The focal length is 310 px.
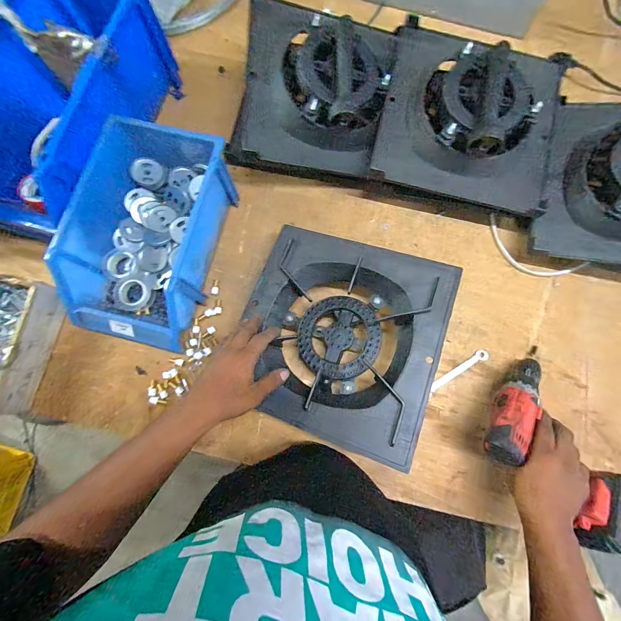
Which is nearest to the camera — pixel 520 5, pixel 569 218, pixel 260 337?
pixel 260 337

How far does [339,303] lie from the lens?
0.51 meters

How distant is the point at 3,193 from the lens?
0.55 metres

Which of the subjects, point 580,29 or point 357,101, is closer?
point 357,101

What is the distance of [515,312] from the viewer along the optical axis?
553 millimetres

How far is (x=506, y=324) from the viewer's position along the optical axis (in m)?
0.55

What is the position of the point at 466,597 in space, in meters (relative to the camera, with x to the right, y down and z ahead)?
(0.252, 0.463, 0.495)

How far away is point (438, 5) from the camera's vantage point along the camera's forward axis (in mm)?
628

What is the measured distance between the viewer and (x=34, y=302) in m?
0.48

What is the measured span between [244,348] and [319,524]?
0.22 meters

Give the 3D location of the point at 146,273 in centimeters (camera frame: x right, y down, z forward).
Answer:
(-29.3, -6.6, 54.7)

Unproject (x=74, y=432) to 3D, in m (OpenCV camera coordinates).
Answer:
(-0.997, 0.515, 1.294)

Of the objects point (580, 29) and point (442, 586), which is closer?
point (442, 586)

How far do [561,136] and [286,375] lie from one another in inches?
24.15

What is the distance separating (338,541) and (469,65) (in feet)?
2.10

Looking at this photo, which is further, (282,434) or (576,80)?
(576,80)

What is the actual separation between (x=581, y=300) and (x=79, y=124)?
0.88m

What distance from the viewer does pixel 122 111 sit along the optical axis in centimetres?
50.9

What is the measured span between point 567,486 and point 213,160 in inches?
26.42

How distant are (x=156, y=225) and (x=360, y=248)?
0.37 m

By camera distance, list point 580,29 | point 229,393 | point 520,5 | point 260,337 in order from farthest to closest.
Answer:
point 580,29 > point 520,5 > point 260,337 > point 229,393

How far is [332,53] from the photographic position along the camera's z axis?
1.558ft

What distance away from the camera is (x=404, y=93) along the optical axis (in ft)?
1.73
